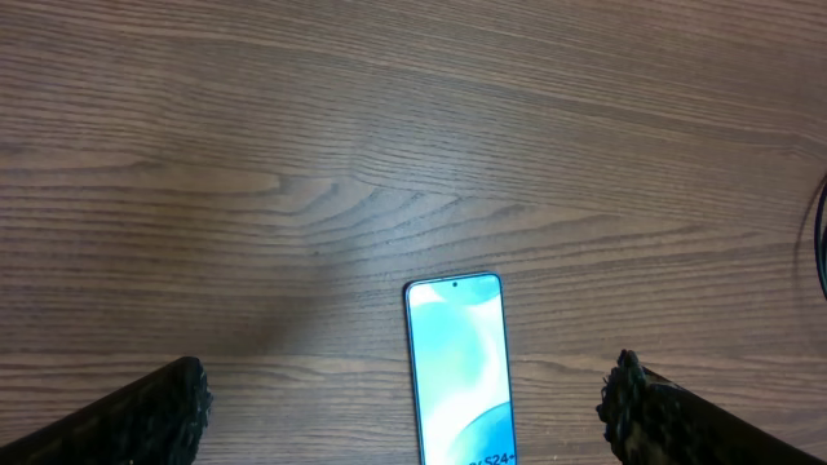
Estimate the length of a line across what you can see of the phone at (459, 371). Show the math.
Real span ≈ 7.4 cm
Opposite edges: (413, 376), (508, 367)
Apparent span = √((508 − 413)² + (376 − 367)²) = 95 px
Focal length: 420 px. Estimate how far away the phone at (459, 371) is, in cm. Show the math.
Depth = focal length × real span / apparent span = 420 × 7.4 / 95 = 32.7 cm
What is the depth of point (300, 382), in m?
0.29
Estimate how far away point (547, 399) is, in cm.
34.0
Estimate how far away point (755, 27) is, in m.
0.40
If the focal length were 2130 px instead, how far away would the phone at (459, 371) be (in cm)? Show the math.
Depth = focal length × real span / apparent span = 2130 × 7.4 / 95 = 165.9 cm
